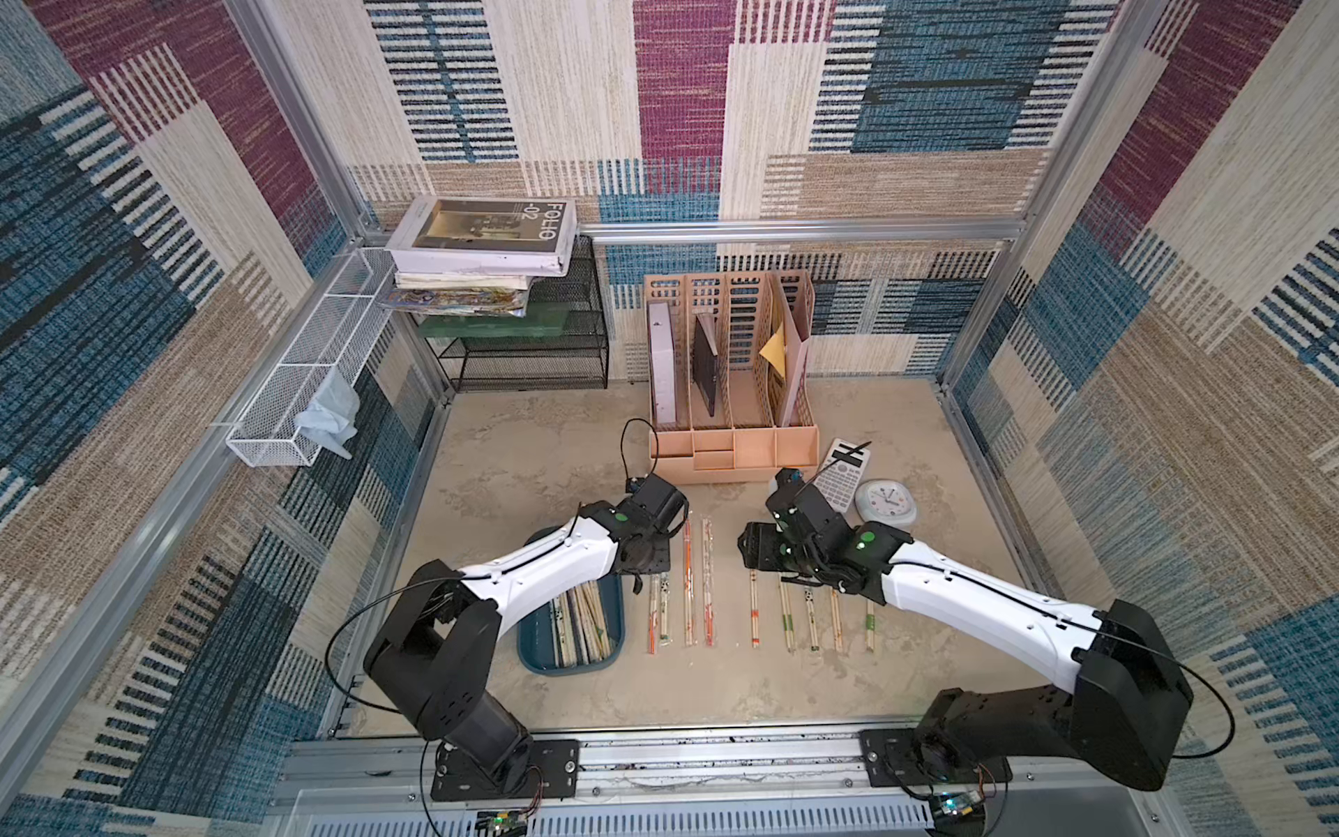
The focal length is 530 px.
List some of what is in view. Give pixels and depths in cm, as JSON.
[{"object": "black notebook in organizer", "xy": [704, 335], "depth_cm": 107.0}, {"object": "white folio book", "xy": [518, 237], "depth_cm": 84.7}, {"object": "stack of colourful magazines", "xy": [422, 294], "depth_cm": 84.0}, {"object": "green folder on rack", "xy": [542, 320], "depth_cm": 103.6}, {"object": "crumpled pale blue cloth", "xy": [330, 418], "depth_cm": 67.6}, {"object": "white binder in organizer", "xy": [660, 333], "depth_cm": 103.9}]
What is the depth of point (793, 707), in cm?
80.6
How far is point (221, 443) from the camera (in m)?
0.631
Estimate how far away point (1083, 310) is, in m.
0.859
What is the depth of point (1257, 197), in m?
0.597
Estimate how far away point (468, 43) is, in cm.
74.3
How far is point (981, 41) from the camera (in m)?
0.755
